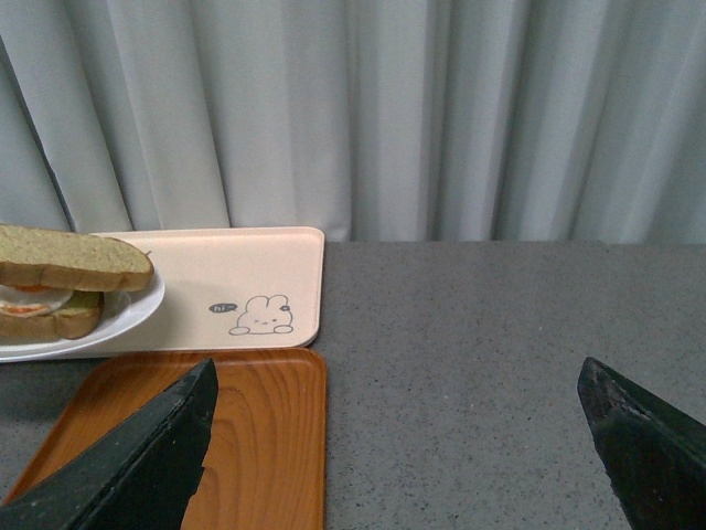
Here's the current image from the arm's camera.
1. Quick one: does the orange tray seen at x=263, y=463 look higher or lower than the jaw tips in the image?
lower
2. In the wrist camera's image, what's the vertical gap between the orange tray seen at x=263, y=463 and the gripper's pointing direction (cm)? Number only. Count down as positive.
22.5
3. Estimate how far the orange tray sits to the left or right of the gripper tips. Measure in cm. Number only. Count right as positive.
-7.8
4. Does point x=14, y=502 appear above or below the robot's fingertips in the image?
below
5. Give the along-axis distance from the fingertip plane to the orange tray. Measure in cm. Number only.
13.9
